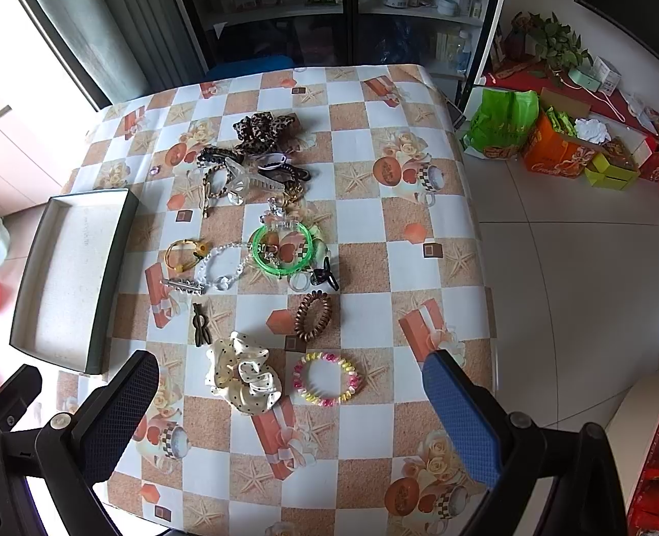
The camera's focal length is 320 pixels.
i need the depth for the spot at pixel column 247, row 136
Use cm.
43.7 cm
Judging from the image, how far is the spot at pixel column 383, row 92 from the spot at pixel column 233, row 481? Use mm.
642 mm
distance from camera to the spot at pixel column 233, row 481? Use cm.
30.3 cm
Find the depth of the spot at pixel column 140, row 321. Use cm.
37.3 cm
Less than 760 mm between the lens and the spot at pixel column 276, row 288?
Yes
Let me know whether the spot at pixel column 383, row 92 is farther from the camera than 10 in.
Yes
